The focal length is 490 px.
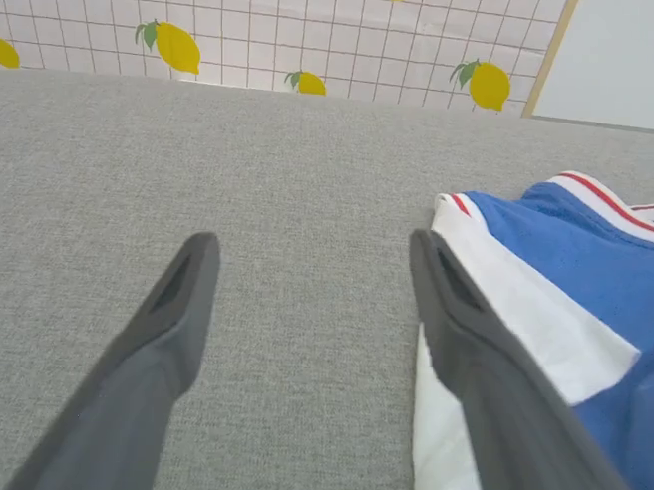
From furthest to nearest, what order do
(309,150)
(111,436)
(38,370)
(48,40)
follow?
(48,40) → (309,150) → (38,370) → (111,436)

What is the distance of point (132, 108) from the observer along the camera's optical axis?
0.351m

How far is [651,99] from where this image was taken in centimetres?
112.0

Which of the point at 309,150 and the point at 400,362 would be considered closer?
the point at 400,362

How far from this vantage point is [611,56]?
3.451 feet

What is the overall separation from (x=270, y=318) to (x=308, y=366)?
2.8 centimetres

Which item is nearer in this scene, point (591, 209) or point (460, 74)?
point (591, 209)

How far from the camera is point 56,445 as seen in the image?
0.061 meters

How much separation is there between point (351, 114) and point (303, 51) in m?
0.538

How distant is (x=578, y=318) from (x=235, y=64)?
810 mm

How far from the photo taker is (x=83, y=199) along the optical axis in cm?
25.7

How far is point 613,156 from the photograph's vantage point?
1.258 feet

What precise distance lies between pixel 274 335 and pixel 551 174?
23.7 centimetres

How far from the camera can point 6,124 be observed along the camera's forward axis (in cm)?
31.3

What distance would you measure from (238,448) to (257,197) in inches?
5.60

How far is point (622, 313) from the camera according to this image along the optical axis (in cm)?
22.5

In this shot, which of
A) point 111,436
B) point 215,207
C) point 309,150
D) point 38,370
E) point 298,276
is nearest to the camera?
point 111,436

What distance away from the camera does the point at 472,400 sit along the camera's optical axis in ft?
0.254

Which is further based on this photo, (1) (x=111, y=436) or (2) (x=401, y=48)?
(2) (x=401, y=48)

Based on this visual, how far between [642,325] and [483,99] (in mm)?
791

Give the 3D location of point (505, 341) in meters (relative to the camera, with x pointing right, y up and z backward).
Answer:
(0.028, -0.015, -0.078)

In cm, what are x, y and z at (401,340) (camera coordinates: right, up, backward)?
(3.1, -4.0, -21.2)

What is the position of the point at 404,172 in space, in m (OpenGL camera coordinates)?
(0.049, 0.047, -0.315)
